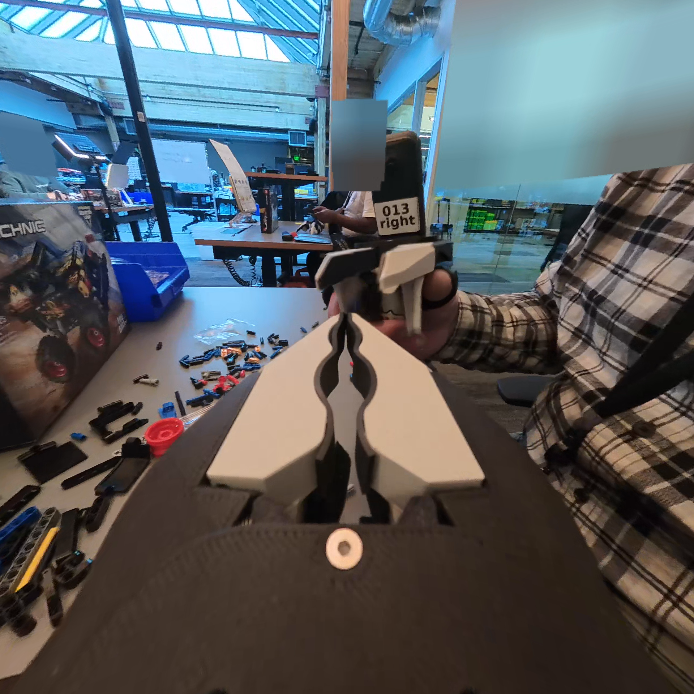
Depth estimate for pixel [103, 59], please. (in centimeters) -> About 486.5 centimeters.
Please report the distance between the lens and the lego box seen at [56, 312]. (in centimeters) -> I'd say 30.3 centimeters.
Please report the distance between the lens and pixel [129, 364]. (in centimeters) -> Maybe 38.9 centimeters.
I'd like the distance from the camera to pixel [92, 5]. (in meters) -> Depth: 4.872 meters.
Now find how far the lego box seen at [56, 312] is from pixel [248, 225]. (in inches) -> About 85.6 inches.
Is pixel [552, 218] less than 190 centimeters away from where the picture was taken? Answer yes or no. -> no
